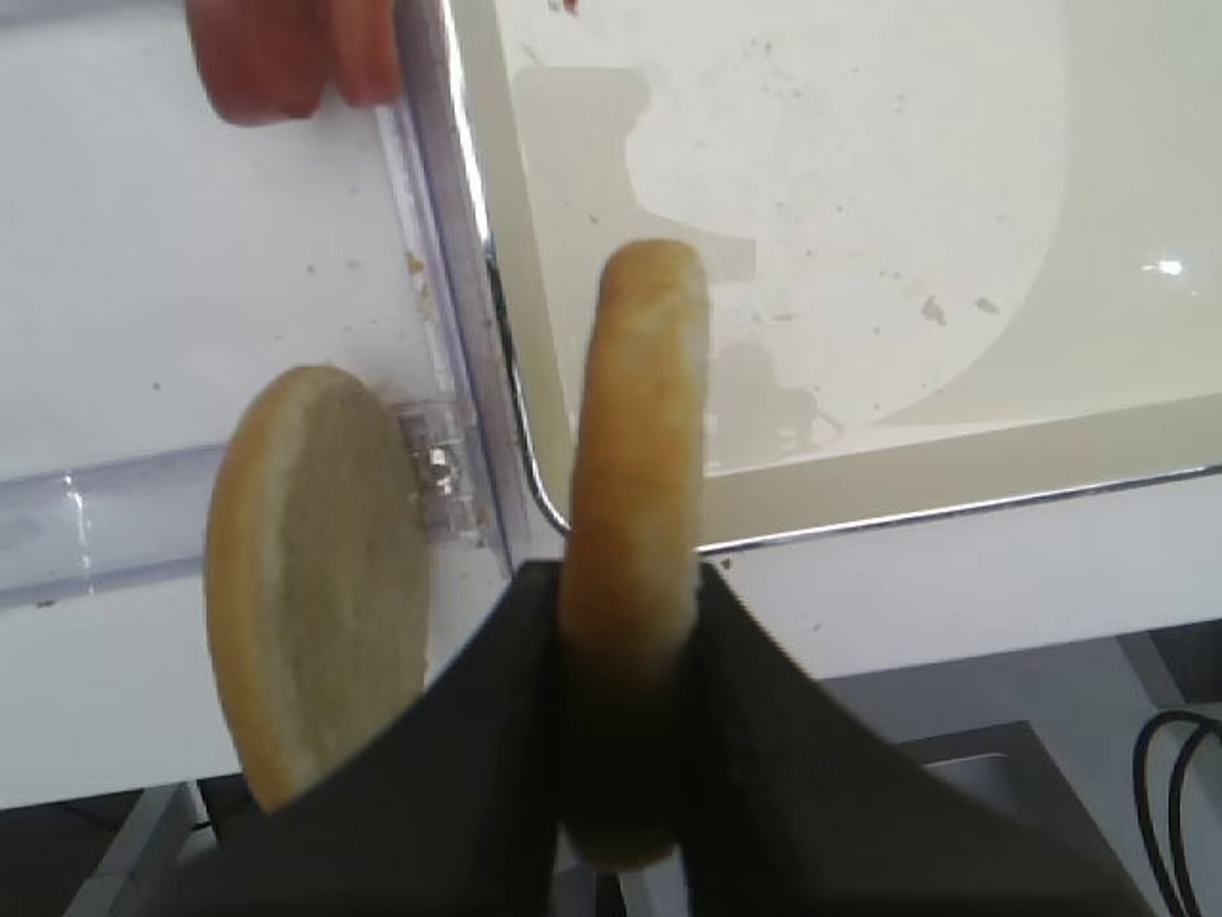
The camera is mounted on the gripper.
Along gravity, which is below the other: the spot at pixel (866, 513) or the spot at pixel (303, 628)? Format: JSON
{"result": "spot at pixel (866, 513)"}
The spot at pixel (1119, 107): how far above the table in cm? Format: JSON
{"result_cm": 0.0}
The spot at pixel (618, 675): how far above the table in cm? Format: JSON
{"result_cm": 15.2}
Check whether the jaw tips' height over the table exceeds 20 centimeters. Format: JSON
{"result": false}
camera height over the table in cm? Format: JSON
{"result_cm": 23.5}
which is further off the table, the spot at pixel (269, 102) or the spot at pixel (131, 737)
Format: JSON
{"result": "spot at pixel (269, 102)"}
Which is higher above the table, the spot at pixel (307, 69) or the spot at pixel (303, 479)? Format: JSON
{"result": "spot at pixel (303, 479)"}
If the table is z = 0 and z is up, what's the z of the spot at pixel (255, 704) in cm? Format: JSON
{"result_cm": 9.8}
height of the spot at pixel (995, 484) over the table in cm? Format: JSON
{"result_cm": 2.1}
